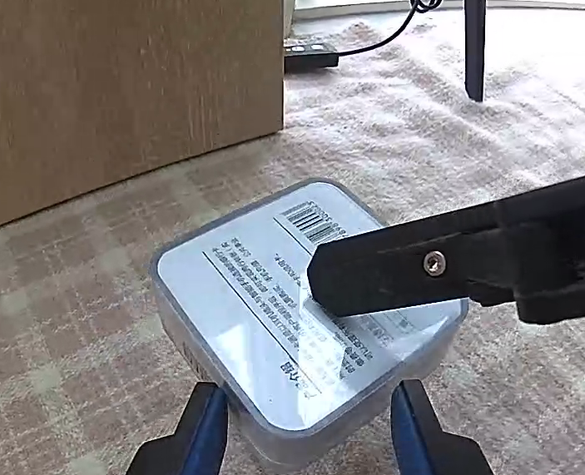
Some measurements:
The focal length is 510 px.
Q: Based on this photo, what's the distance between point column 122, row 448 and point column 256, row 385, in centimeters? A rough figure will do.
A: 8
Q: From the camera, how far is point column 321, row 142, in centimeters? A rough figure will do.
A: 29
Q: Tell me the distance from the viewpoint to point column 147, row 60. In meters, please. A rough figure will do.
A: 0.22
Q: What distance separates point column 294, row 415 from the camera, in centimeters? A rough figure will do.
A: 11
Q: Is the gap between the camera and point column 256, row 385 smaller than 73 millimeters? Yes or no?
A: no
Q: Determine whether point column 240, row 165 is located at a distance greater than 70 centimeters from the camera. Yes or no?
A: no
